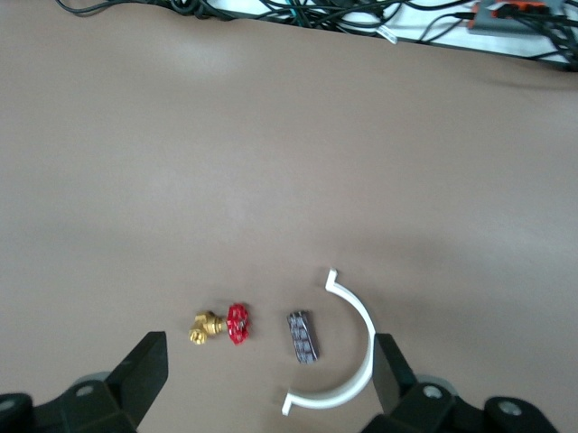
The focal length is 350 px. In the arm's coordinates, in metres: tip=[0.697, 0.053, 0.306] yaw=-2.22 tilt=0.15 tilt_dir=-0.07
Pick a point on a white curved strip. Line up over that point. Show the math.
White curved strip: at (328, 399)
Spot straight below the gripper: (304, 275)
Offset right in the image ~ 0.028 m
Offset up in the image ~ -0.161 m
Image right, in the arm's axes = (cos(yaw), sin(yaw)) = (cos(-2.22), sin(-2.22)) = (-0.605, -0.797)
Image up, in the arm's axes = (-sin(yaw), cos(yaw)) = (0.797, -0.605)
Move = offset right * image right + offset up * image up = 0.028 * (-0.605, -0.797) + (-0.161) * (0.797, -0.605) = (-0.145, 0.075) m
Target = tip + move = (0.697, 0.053) + (-0.145, 0.075) = (0.552, 0.128) m
Length of the move = sqrt((-0.145)**2 + 0.075**2) = 0.163 m
Lined up already (within 0.02 m)? 0.163 >= 0.02, so no
